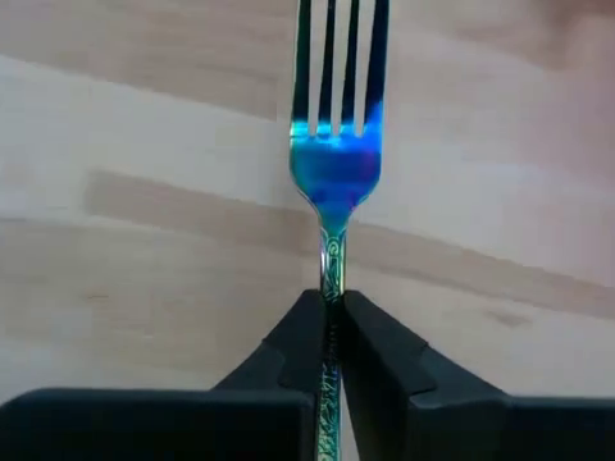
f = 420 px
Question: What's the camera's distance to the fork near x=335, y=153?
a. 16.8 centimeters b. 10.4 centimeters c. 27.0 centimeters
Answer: b.

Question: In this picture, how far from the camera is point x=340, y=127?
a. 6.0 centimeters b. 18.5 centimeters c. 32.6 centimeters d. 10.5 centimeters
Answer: d.

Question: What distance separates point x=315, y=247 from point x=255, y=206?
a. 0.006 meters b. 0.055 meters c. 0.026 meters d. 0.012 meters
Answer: c.

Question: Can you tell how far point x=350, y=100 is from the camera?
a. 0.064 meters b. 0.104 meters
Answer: b.

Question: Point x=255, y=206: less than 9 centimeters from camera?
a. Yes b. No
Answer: b.

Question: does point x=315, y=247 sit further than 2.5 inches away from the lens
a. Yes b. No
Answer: a.

